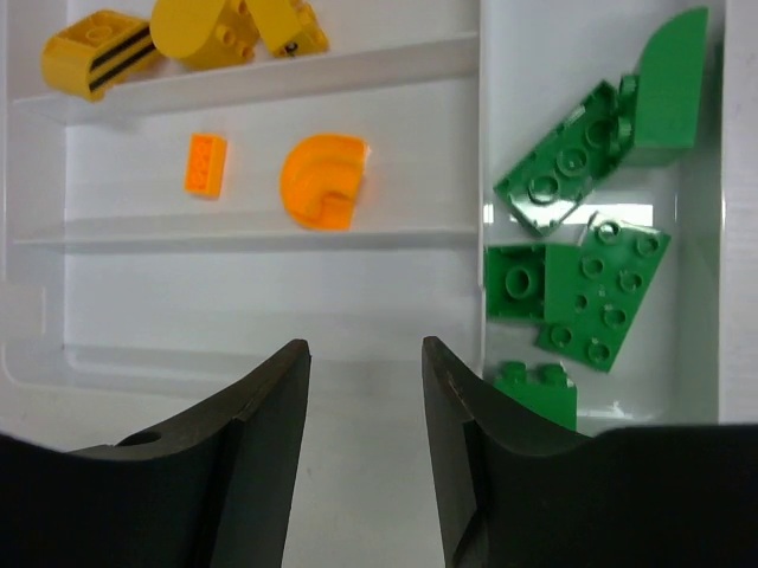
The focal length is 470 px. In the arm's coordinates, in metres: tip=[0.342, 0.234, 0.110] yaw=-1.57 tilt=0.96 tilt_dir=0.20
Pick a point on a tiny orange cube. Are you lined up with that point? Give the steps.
Tiny orange cube: at (206, 160)
Spot straight below the gripper: (419, 336)
Error right in the picture ≈ -0.111 m
Error up in the picture ≈ 0.094 m
Picture right, in the arm's axes = (cos(yaw), sin(yaw)) = (cos(-1.57), sin(-1.57)) = (0.001, -1.000)
Picture up, in the arm's axes = (-sin(yaw), cos(yaw)) = (1.000, 0.001)
Move = error right × picture right + error up × picture up = -0.111 × (0.001, -1.000) + 0.094 × (1.000, 0.001) = (0.094, 0.111) m
New position = tip + move = (0.342, 0.234) + (0.094, 0.111) = (0.436, 0.345) m
Distance to move = √(0.094² + 0.111²) = 0.145 m
Lined up (within 0.02 m)? 0.145 ≥ 0.02, so no
